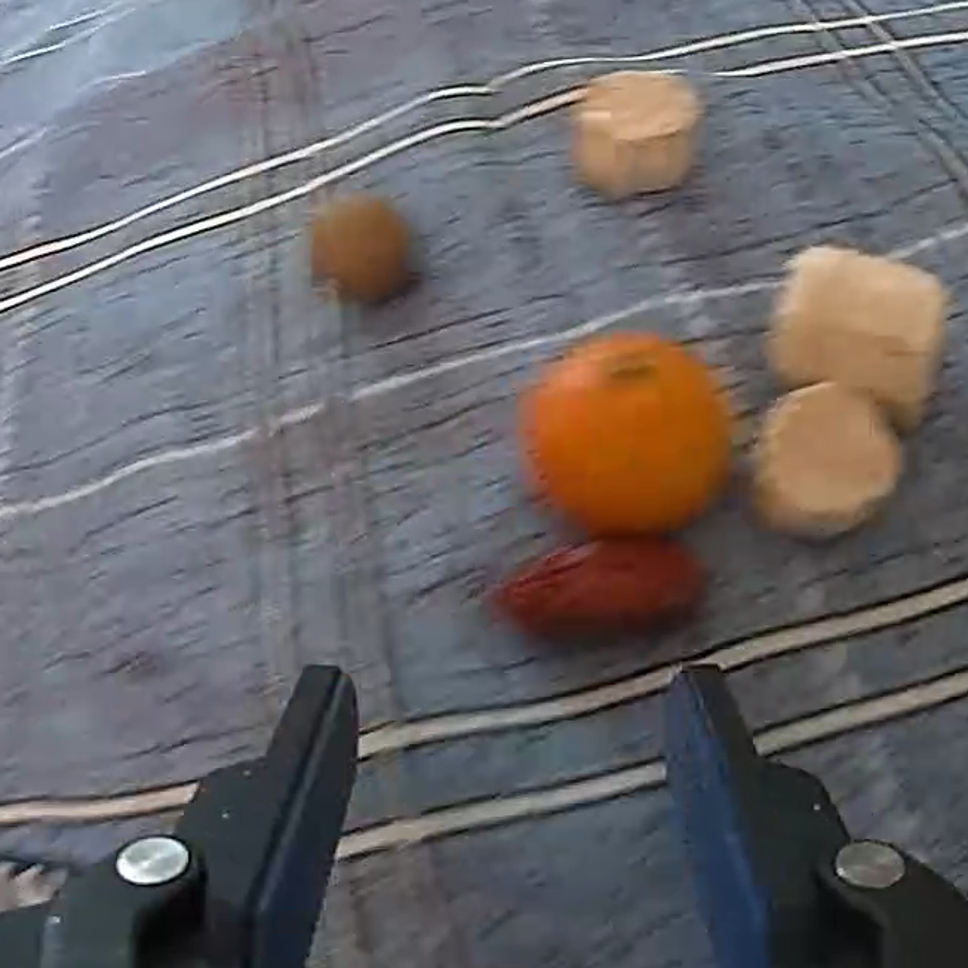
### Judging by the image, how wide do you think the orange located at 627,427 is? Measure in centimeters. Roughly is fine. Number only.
3

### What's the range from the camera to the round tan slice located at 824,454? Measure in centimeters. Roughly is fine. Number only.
14

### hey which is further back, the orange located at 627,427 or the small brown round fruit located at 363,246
small brown round fruit

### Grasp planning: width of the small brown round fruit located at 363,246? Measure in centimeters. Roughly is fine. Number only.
2

